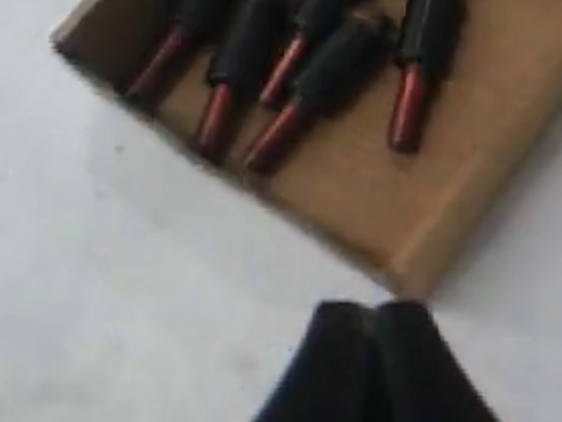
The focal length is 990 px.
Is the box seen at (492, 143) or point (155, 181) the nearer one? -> the box seen at (492, 143)
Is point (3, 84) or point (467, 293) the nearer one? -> point (467, 293)
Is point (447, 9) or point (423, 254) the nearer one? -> point (423, 254)
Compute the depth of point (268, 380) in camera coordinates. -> ~33.4 cm
